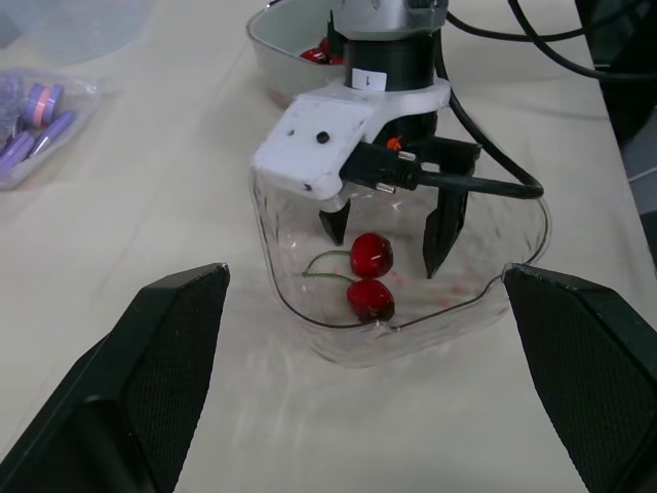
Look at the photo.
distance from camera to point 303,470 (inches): 8
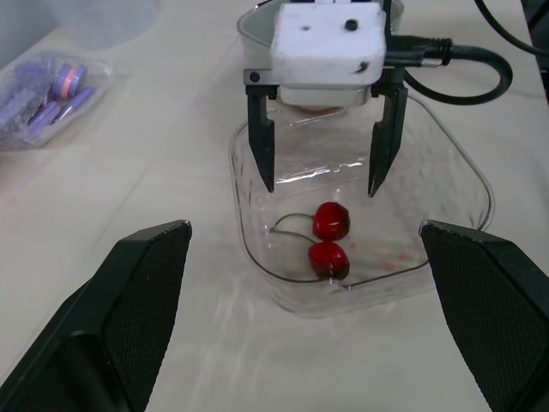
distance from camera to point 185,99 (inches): 17
